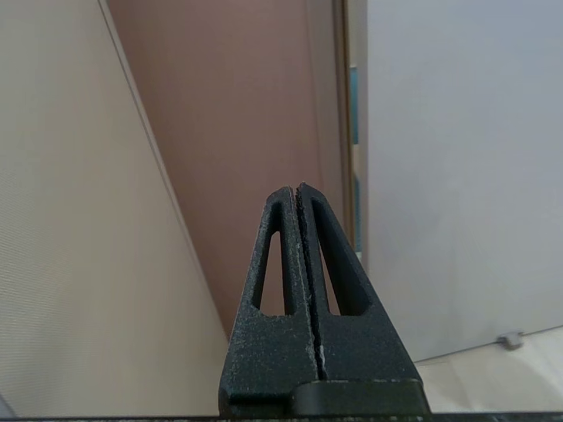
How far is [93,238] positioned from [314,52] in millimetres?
414

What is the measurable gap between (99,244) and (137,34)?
350 mm

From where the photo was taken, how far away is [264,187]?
68.9 centimetres

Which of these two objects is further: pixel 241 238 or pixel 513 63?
pixel 241 238

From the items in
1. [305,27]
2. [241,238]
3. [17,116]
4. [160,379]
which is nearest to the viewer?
[17,116]

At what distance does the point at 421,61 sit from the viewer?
1.561ft

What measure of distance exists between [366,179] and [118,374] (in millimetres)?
409

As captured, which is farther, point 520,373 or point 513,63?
point 520,373

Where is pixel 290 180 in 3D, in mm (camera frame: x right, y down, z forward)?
(15, -54, 683)

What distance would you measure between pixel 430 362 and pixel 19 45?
34.40 inches

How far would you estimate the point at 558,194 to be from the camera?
63.7 cm

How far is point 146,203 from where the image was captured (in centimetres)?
46.9

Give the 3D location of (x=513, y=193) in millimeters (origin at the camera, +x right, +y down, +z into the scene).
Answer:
(365, -28, 620)

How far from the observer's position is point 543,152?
0.583m

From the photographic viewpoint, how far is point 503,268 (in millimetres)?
724

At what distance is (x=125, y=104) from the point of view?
45.0 cm

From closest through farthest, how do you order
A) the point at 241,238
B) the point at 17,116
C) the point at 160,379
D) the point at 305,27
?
1. the point at 17,116
2. the point at 160,379
3. the point at 305,27
4. the point at 241,238

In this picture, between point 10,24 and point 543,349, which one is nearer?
point 10,24

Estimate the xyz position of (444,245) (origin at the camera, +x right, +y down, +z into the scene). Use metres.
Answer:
(0.276, 0.059, 0.664)

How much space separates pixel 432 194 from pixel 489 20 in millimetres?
241

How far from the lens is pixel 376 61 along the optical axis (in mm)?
471

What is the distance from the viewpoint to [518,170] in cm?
59.4

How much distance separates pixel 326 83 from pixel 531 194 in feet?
1.225
